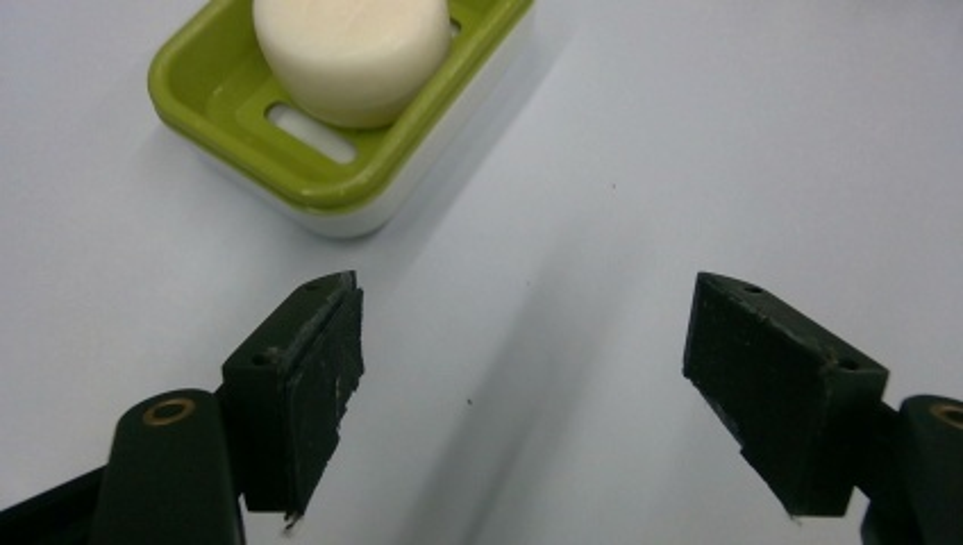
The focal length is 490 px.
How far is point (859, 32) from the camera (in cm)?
21.7
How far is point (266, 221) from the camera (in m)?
0.18
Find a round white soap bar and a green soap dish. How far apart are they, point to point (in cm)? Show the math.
Round white soap bar: at (355, 51), depth ≈ 15.6 cm
Green soap dish: at (341, 187), depth ≈ 14.9 cm
Difference in the image plane ≈ 4.4 cm
Depth difference = 15.6 - 14.9 = 0.7 cm
Straight-line distance = √(difference in the image plane² + depth difference²) = √(4.4² + 0.7²) = 4.5 cm
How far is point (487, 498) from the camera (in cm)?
15.9
